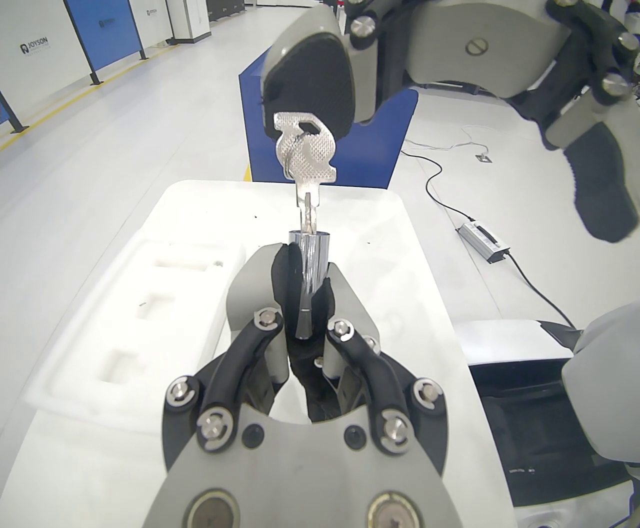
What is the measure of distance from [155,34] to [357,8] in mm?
6494

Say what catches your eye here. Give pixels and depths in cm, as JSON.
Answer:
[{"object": "key", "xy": [305, 150], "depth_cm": 10.3}, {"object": "lock", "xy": [311, 261], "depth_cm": 10.7}, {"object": "keyhole", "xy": [311, 232], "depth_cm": 10.9}, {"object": "white foam tray", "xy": [91, 361], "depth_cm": 29.4}]

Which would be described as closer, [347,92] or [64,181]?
[347,92]

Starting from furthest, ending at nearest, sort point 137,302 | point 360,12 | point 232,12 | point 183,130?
point 232,12, point 183,130, point 137,302, point 360,12

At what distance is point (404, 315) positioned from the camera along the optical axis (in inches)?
15.81

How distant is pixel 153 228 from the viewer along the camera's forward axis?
0.496 m

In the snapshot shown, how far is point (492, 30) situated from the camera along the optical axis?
0.081 metres

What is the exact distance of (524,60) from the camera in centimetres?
8.4

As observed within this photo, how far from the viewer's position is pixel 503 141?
2417mm

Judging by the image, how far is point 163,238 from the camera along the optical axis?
0.453 meters

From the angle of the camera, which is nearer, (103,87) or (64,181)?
(64,181)

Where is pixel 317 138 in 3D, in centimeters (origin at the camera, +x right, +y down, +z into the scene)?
(0.5, -5.6, 10.2)

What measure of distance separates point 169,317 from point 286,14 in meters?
8.083

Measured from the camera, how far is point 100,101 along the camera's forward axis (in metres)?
2.596

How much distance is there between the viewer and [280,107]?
0.099 metres

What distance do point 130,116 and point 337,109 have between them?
3210 mm

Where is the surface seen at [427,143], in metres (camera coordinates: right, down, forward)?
(1.162, -1.204, 2.248)

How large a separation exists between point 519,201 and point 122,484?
2.468m
